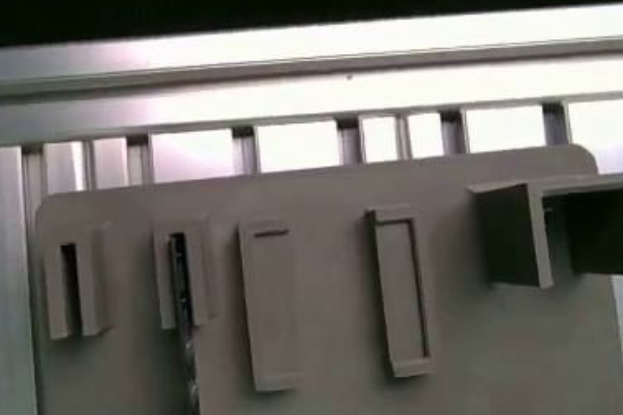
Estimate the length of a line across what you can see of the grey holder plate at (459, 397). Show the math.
Actual size ≈ 20.6 cm
Edges: (50, 403), (621, 366)
Size in the image = √((621 − 50)² + (403 − 366)²) = 572 px
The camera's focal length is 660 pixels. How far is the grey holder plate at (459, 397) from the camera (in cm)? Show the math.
Distance from the camera = focal length × actual size ÷ size in the image = 660 × 20.6 ÷ 572 = 23.8 cm
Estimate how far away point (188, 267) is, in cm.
21.2
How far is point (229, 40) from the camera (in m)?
0.245
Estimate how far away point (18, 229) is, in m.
0.239
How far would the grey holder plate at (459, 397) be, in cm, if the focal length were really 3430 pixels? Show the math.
Distance from the camera = focal length × actual size ÷ size in the image = 3430 × 20.6 ÷ 572 = 123.5 cm
